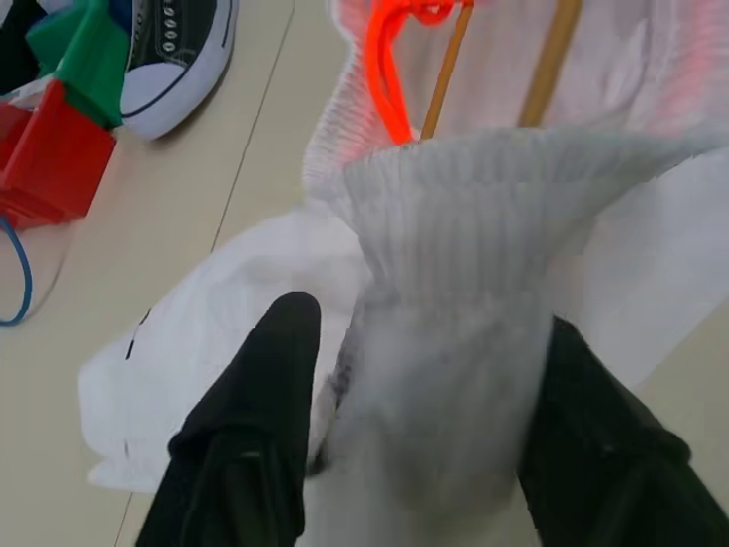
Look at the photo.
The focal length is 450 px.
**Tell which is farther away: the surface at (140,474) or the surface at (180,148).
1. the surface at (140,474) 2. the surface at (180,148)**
2

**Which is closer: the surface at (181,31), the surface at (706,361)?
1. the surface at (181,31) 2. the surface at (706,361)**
2

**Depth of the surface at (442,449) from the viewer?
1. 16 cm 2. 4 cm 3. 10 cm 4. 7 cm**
4

